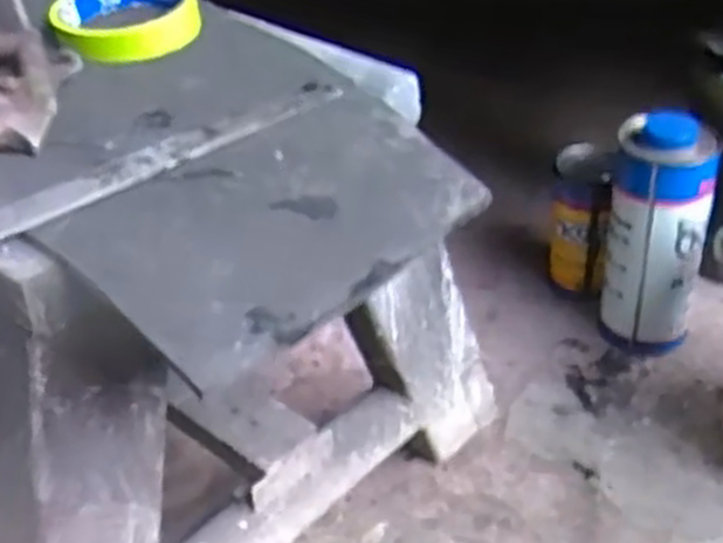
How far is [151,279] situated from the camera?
415 mm

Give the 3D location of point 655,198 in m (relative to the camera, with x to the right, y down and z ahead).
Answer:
(0.238, -0.059, 0.750)

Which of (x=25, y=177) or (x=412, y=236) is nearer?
(x=412, y=236)

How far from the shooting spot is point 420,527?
711mm

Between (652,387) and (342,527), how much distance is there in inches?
11.74

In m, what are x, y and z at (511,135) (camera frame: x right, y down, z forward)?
(0.193, -0.172, 1.208)

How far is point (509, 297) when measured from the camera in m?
0.934

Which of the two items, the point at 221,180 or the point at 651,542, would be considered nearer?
the point at 221,180

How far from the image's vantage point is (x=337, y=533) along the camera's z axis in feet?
2.319

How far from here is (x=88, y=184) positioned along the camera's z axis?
1.551ft

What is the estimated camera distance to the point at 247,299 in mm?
410

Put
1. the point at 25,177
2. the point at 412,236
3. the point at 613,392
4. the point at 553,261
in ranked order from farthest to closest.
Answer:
the point at 553,261 → the point at 613,392 → the point at 25,177 → the point at 412,236

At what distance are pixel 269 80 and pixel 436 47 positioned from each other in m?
0.495

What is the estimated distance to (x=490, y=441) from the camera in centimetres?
77.5

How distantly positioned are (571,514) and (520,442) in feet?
0.275

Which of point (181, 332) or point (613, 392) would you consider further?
point (613, 392)

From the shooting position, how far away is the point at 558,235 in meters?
0.899

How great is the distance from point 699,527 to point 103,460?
443 millimetres

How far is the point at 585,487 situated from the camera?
0.727 m

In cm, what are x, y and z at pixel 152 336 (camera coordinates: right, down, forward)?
(-8.4, 2.7, 38.9)

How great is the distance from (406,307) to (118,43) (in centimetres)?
24.4

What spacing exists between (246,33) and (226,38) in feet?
0.043

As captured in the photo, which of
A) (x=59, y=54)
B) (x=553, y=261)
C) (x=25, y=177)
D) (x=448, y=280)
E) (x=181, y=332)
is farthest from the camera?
(x=553, y=261)
